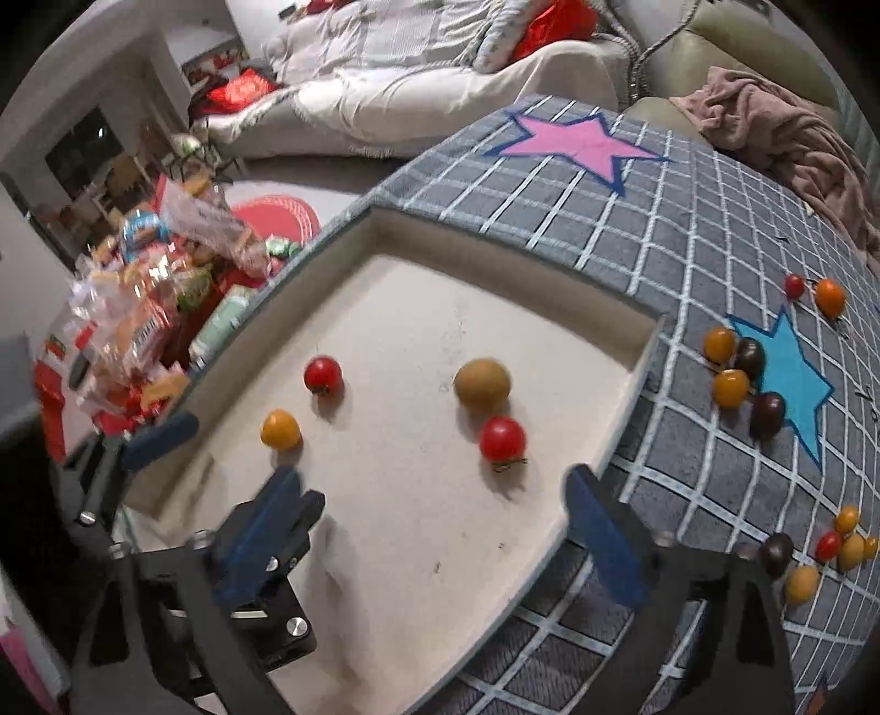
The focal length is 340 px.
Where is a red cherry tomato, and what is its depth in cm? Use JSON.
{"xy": [322, 375], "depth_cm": 17.3}
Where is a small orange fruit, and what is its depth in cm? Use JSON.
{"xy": [279, 433], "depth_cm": 16.4}
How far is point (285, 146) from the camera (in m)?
1.368
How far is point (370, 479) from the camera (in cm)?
16.1
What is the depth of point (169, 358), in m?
0.439
